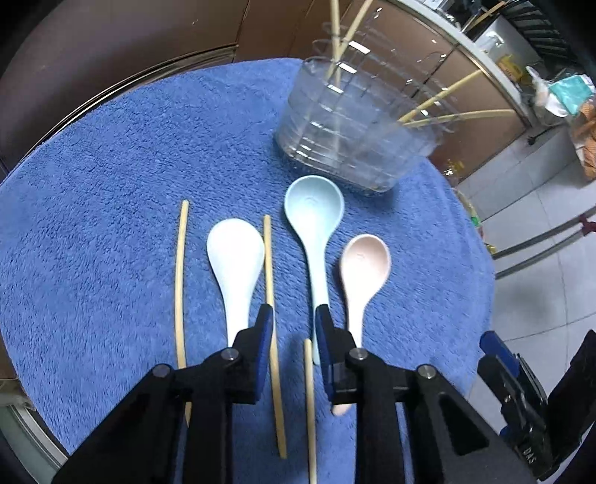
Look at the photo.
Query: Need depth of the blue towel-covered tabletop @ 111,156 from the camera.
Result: 150 millimeters
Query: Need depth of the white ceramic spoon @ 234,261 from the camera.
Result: 152 millimeters
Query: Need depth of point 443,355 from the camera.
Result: 201 millimeters
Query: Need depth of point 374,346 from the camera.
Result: 177 millimeters
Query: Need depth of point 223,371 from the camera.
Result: 69 millimeters
